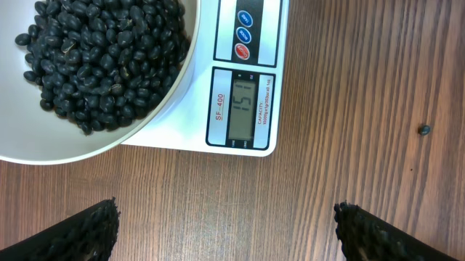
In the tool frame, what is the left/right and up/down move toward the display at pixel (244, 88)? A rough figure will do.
10 mm right, 16 mm up
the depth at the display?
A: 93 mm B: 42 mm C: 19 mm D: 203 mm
D
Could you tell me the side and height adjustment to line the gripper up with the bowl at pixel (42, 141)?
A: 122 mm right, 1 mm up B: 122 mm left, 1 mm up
B
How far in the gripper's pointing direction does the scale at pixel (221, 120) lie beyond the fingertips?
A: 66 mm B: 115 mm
B
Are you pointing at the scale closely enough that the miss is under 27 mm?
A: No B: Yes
B
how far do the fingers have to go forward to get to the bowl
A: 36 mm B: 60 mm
B
